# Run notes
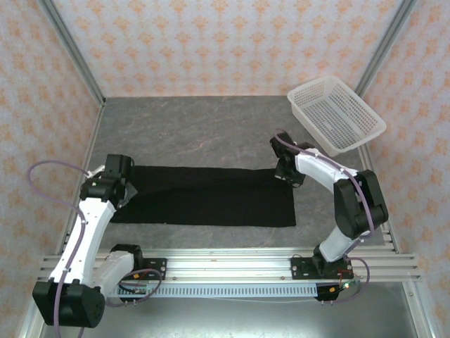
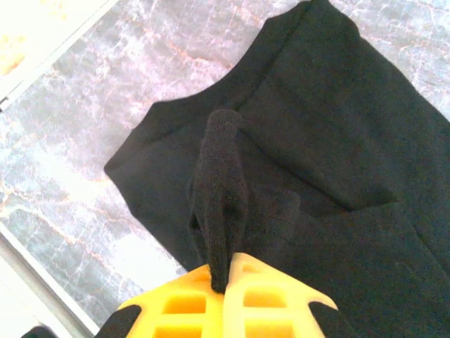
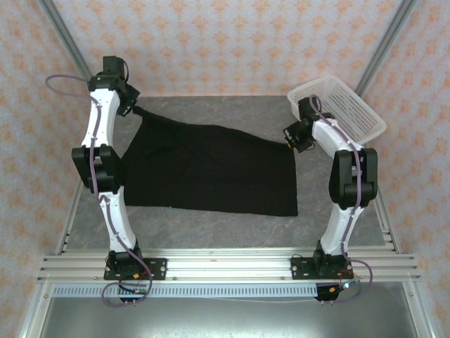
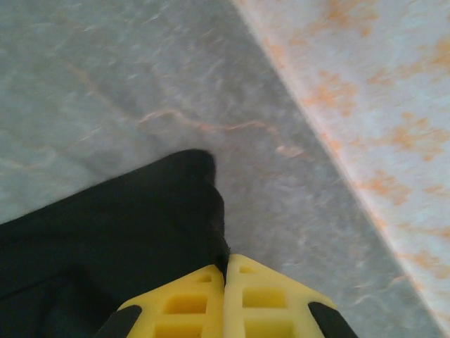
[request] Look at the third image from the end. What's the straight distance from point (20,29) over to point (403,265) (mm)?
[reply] 390
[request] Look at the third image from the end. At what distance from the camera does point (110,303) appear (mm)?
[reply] 228
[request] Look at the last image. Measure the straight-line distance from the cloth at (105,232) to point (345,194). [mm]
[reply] 294
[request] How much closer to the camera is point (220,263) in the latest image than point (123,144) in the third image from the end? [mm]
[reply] 147
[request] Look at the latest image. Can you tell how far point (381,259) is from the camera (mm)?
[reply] 395
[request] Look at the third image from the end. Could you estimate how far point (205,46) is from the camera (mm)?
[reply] 239
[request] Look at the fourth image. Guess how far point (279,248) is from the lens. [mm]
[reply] 326
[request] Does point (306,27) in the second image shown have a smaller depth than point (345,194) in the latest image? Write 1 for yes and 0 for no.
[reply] 1
